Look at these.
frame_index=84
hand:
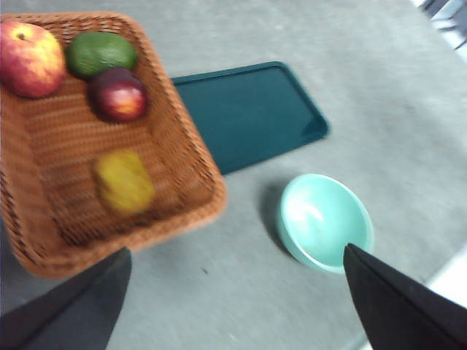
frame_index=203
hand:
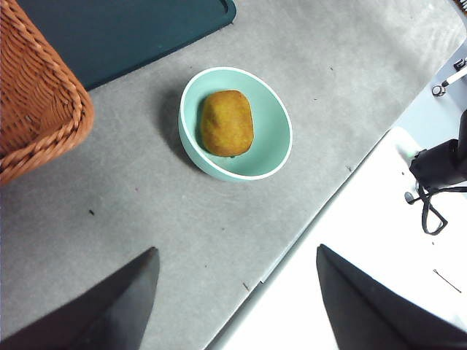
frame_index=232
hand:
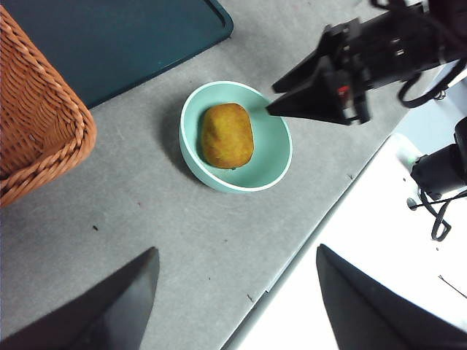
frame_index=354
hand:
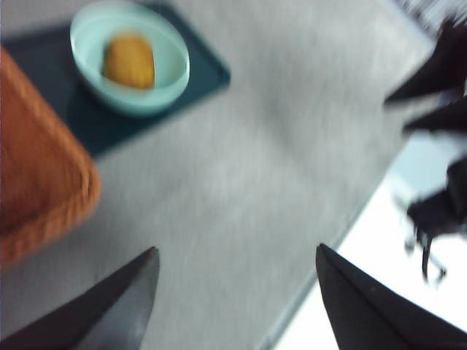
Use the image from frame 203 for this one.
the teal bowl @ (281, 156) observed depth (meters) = 0.338
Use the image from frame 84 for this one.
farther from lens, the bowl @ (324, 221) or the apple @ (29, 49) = bowl
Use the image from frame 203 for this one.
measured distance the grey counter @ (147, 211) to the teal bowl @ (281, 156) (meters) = 0.142
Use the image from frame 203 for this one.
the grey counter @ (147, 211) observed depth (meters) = 0.307
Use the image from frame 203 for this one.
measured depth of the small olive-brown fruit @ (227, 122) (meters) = 0.324
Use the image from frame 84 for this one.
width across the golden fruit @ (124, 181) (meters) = 0.049
